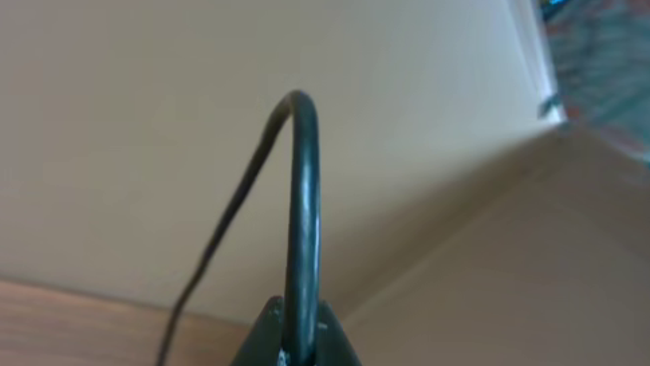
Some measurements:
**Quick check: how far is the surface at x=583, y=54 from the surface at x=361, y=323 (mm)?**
2036 millimetres

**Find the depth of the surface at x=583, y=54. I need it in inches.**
90.6 inches

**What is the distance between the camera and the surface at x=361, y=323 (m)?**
1.062 metres

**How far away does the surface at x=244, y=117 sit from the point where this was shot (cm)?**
54.8 centimetres

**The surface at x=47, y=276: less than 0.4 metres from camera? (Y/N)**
N

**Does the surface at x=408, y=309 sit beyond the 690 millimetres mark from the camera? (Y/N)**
Y

